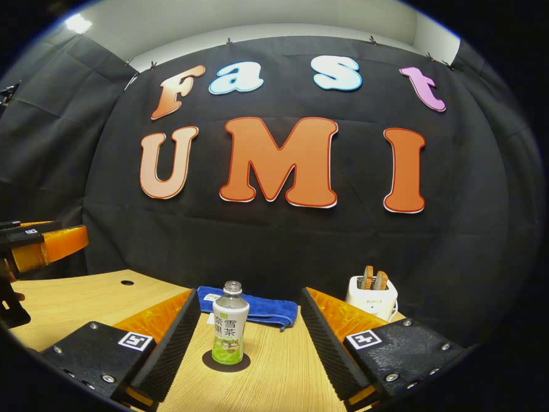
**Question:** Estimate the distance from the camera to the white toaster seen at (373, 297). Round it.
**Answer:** About 34 cm.

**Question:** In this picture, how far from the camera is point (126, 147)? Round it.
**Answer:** About 71 cm.

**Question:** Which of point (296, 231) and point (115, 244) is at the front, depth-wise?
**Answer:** Point (296, 231).

